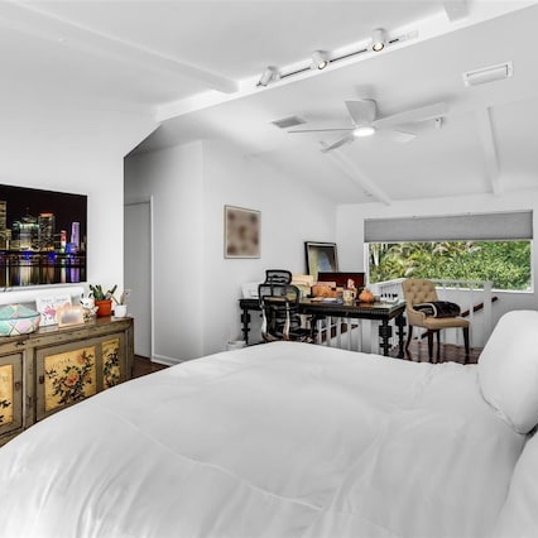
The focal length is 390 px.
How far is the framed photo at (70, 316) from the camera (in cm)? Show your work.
Edge pixels: (56, 315), (84, 315)
Actual size ≈ 21.8 cm
Size in pixels = 84 - 56 = 28 px
Depth = focal length × actual size / size in pixels = 390 × 21.8 / 28 = 303.6 cm
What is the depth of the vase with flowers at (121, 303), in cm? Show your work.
Edge pixels: (122, 289), (120, 317)
Actual size ≈ 24.0 cm
Size in pixels = √((122 - 120)² + (317 - 289)²) = 28 px
Depth = focal length × actual size / size in pixels = 390 × 24.0 / 28 = 334.3 cm
